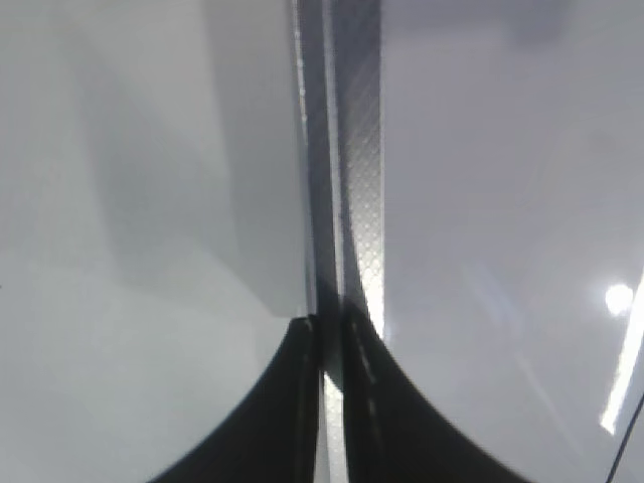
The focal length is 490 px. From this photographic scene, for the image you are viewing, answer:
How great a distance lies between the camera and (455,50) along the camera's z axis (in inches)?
3.75

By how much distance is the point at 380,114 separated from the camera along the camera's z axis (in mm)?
97

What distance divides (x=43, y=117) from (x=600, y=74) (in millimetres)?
114

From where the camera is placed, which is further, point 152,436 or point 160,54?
point 152,436

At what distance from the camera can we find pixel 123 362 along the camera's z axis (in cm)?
13.0

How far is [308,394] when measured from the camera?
83mm

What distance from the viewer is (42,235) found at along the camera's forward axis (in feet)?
0.37

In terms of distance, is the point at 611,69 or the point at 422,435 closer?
the point at 422,435

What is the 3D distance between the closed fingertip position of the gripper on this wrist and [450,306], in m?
0.04

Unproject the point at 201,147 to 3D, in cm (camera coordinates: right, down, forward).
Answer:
(-2.5, -1.6, 10.5)

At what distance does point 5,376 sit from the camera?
0.13m

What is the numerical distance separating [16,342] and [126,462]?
0.05 m

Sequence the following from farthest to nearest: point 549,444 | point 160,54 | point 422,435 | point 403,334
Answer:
1. point 549,444
2. point 403,334
3. point 160,54
4. point 422,435

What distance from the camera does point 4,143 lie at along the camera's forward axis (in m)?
0.10

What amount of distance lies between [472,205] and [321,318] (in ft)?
0.14

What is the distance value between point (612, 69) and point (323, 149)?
6.1cm

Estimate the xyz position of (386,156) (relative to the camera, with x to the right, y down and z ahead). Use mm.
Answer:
(13, -14, 102)

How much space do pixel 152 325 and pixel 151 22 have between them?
0.236 feet

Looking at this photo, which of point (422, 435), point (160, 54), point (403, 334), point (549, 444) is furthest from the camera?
point (549, 444)

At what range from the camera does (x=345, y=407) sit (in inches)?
3.86

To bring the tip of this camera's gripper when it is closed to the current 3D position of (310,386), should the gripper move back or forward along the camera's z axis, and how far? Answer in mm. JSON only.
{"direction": "back", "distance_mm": 34}

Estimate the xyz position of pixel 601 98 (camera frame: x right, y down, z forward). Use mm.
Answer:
(59, -27, 105)

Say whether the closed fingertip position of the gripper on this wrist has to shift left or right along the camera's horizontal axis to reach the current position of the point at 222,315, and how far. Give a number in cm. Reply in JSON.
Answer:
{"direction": "left", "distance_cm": 2.8}

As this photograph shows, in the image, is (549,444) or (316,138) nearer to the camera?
(316,138)

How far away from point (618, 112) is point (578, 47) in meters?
0.02

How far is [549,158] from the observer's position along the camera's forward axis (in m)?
0.11

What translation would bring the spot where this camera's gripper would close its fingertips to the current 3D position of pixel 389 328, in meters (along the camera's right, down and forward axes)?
(0.014, -0.009, 0.006)
